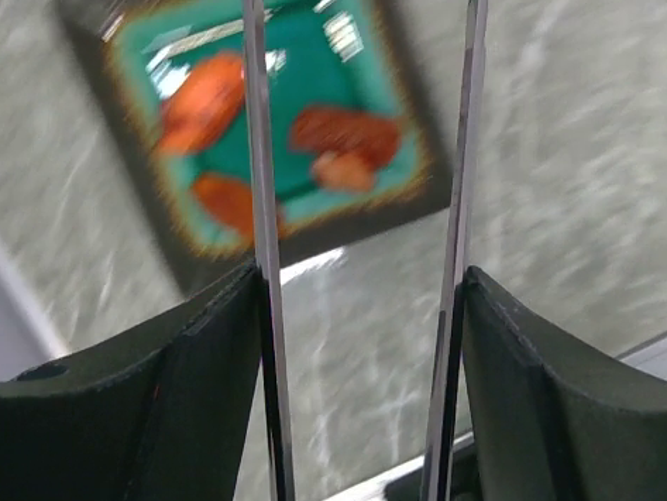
If you want to line up with the teal square tray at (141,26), is it a left or a right move?
[A] left
[B] right
[A]
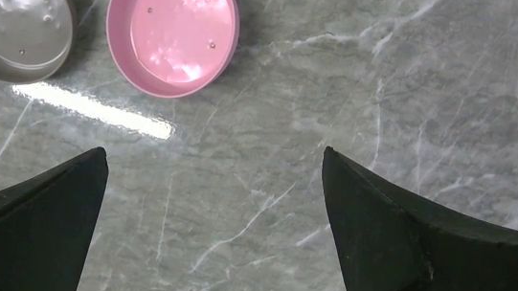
If you want to line up with the grey lid, is it a left or a right move?
[A] left
[B] right
[A]
